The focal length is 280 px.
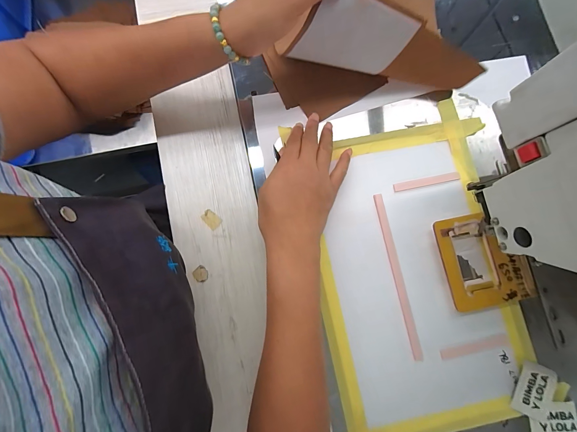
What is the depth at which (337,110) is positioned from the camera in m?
0.370

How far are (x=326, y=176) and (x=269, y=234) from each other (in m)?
0.091

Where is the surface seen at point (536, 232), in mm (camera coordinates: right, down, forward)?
(203, 14, 230)

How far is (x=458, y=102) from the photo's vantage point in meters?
0.378

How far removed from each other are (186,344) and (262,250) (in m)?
0.146

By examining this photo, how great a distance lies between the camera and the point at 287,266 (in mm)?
280

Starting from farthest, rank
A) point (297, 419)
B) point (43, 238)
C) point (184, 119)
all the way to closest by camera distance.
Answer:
point (184, 119)
point (297, 419)
point (43, 238)

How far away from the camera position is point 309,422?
247mm

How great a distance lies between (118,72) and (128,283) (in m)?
0.218

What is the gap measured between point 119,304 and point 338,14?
0.323 metres

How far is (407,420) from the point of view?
1.029ft

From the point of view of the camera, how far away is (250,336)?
0.340 metres

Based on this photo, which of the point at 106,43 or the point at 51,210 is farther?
the point at 106,43

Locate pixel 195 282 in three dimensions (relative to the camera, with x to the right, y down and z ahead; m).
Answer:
(-0.115, 0.082, 0.351)

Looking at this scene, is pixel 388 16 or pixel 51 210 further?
pixel 388 16

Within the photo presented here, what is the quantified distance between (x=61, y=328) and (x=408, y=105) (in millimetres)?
420

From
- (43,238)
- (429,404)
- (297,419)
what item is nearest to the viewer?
(43,238)

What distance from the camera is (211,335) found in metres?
0.340

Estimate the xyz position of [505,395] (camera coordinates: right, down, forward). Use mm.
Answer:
(249, 206, 324)

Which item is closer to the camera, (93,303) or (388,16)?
(93,303)

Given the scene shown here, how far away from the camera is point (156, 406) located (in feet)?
0.592

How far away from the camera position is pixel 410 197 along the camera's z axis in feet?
1.166

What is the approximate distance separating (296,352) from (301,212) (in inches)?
5.30
